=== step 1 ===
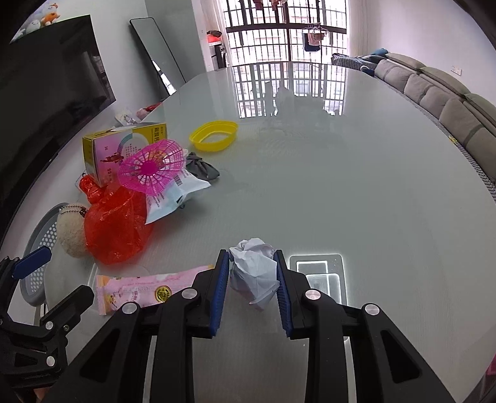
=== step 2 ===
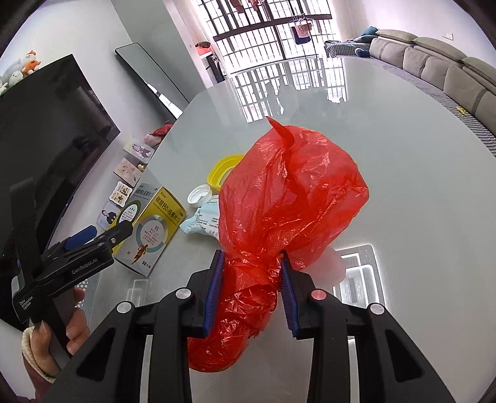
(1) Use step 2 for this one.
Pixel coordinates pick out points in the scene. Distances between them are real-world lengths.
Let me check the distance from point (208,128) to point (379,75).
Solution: about 61.9 centimetres
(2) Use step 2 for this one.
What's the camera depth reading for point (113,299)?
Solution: about 22.3 centimetres
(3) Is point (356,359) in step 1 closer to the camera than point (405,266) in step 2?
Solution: yep
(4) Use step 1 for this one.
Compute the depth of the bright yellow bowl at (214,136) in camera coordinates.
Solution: about 32.4 centimetres
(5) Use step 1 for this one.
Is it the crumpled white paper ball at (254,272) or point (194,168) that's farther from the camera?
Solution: point (194,168)
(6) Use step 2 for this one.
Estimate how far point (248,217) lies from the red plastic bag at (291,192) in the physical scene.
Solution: about 2.9 centimetres
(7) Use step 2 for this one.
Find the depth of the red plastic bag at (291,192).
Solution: about 10.9 centimetres
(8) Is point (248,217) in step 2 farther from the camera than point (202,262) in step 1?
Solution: nope
